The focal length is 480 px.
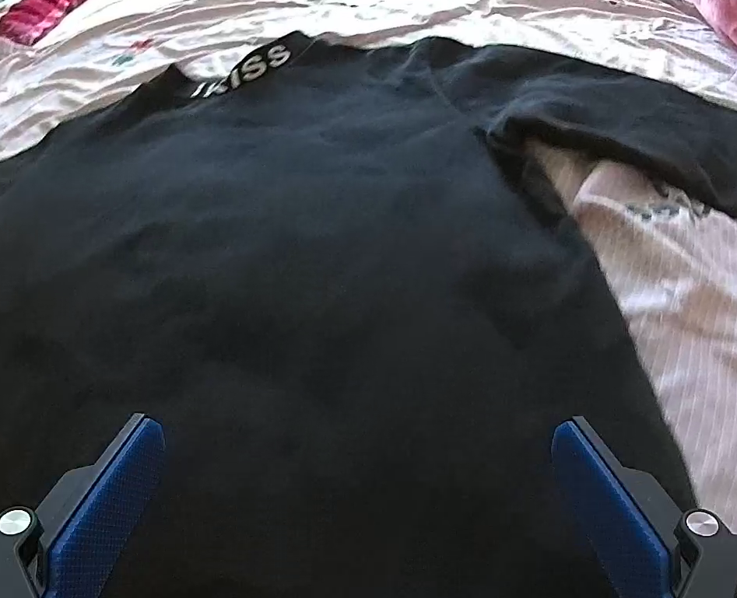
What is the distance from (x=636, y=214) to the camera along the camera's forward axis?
217 millimetres

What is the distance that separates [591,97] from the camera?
11.15 inches

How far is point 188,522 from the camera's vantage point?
0.499 feet

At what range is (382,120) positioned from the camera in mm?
303

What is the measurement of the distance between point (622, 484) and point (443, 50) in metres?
0.35

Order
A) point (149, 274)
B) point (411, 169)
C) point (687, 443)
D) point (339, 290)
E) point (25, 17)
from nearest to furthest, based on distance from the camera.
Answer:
point (687, 443)
point (339, 290)
point (149, 274)
point (411, 169)
point (25, 17)

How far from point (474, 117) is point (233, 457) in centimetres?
24.3

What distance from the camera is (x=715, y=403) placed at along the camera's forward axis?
14.9 cm

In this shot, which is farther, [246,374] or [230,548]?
[246,374]

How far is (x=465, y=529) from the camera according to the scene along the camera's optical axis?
0.460 ft

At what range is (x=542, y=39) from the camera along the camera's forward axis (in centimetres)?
37.0

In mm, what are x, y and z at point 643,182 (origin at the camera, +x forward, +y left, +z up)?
(232, -155, 65)

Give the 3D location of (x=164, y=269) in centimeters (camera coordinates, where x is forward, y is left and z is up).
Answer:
(23.6, 10.7, 1.5)

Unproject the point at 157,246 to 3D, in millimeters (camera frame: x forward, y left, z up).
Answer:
(248, 118, 29)

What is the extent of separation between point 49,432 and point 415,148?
25.1 cm

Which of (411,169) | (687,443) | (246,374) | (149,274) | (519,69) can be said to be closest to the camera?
(687,443)

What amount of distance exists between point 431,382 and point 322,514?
6.3cm

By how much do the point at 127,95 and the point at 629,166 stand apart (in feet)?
1.51

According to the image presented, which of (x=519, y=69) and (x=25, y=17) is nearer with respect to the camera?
(x=519, y=69)

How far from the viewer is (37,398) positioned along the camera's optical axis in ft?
0.63

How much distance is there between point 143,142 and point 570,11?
45.0 centimetres

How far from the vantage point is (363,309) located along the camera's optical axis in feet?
0.66

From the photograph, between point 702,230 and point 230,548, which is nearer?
point 230,548
